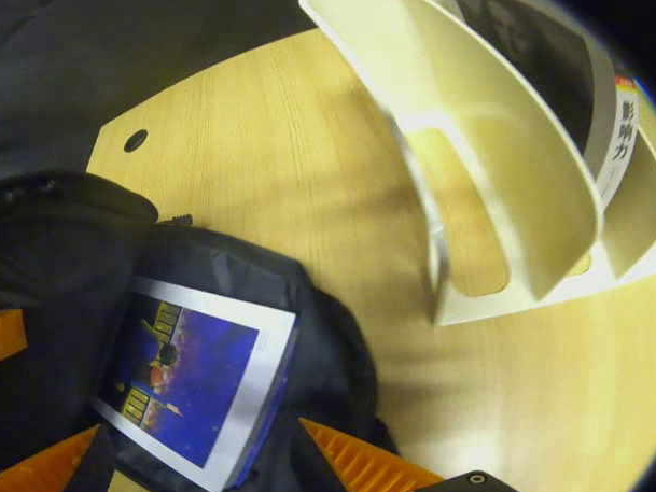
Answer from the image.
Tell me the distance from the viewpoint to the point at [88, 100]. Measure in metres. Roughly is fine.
0.51
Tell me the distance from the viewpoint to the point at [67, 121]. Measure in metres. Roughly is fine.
0.54
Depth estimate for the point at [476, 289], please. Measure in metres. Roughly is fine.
0.24
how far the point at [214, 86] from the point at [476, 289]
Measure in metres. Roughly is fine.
0.48
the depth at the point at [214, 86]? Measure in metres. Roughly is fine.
0.48
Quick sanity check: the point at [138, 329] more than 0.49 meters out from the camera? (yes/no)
No
